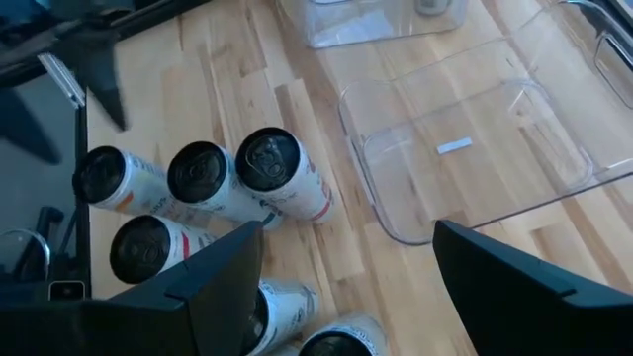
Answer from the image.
> How far is it, along the gripper's heading, from the fingertips to the white can at (120,183)? I need it in m. Use a full sentence.
The approach-axis offset between the TCP and the white can at (120,183) is 0.163 m.
> How far is it, along the gripper's heading, from the fingertips to the soda can at (203,182)? I need it in m. Use a full sentence.
The approach-axis offset between the TCP and the soda can at (203,182) is 0.147 m.
> In this picture, the white can at (120,183) is left of the gripper or right? Use a full sentence.
In the photo, the white can at (120,183) is found to the left of the gripper.
